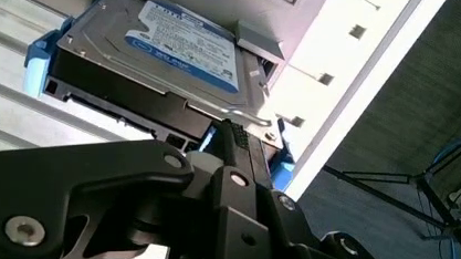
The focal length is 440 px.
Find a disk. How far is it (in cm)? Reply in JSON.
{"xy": [165, 48], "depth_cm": 21.2}
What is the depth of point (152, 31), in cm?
22.2
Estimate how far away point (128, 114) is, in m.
0.180
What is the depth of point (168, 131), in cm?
18.4
